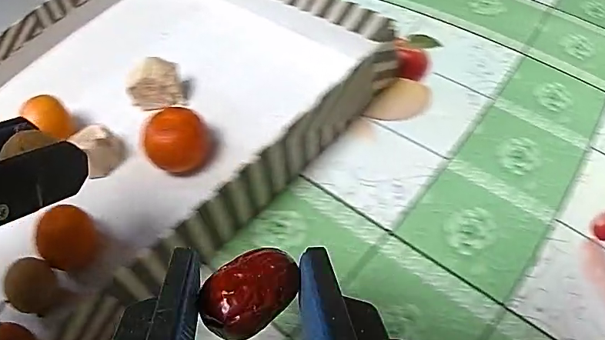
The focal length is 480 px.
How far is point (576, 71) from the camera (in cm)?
21.7
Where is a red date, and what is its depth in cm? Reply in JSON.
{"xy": [249, 293], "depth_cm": 11.1}
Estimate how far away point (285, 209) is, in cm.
21.1
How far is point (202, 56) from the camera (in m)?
0.292
